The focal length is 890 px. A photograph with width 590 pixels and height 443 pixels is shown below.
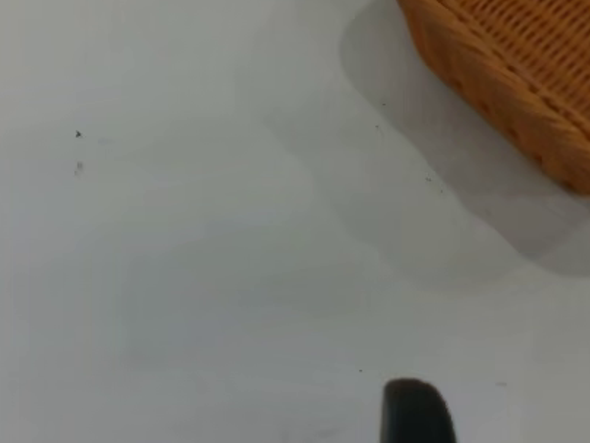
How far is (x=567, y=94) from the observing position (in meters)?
0.483

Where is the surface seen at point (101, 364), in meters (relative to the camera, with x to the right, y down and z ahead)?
(-0.095, 0.071, 0.437)

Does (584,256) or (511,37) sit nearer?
(584,256)

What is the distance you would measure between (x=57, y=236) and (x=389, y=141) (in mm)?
184

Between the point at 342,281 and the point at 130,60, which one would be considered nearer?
the point at 342,281

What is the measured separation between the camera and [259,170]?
482mm

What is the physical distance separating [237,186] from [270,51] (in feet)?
0.290

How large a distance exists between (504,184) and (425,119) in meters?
0.056

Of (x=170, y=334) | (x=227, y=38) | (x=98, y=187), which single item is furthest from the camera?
(x=227, y=38)

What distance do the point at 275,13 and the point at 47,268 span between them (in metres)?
0.198

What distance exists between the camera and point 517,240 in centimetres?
46.0

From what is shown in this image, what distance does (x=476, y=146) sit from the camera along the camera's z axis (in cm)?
48.5

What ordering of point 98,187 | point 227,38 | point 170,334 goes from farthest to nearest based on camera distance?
1. point 227,38
2. point 98,187
3. point 170,334

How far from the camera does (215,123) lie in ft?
1.624

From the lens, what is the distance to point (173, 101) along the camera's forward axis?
0.502 meters

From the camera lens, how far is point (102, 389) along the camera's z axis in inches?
16.98

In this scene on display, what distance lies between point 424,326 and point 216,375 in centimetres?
10.4

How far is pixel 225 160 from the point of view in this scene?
48.5 cm

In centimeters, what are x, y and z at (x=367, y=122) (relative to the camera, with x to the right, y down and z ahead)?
(4.0, -5.5, 49.3)

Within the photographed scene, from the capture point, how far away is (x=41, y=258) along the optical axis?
0.462 metres

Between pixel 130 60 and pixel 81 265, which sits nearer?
pixel 81 265

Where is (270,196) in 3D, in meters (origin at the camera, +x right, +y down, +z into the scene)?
(-0.013, -0.013, 0.474)

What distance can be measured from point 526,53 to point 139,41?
21.8 cm
